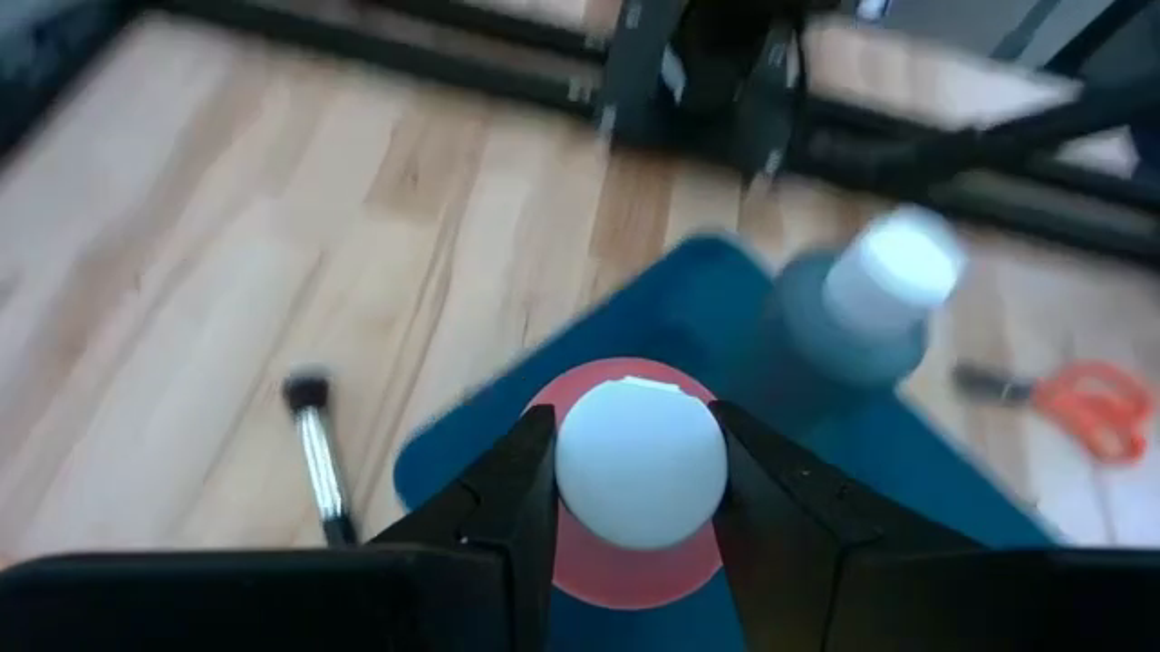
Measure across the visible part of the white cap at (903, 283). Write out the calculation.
Actual size ≈ 2.7 cm
Endpoints: (857, 237), (930, 310)
Size in pixels = √((930 − 857)² + (310 − 237)²) = 103 px
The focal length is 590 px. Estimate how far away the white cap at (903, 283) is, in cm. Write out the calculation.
Depth = focal length × actual size ÷ size in pixels = 590 × 2.7 ÷ 103 = 15.5 cm
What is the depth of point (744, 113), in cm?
37.7
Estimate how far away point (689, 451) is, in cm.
9.2
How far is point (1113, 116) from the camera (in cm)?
31.6
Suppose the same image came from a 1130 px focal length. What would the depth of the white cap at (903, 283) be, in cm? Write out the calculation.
Depth = focal length × actual size ÷ size in pixels = 1130 × 2.7 ÷ 103 = 29.6 cm
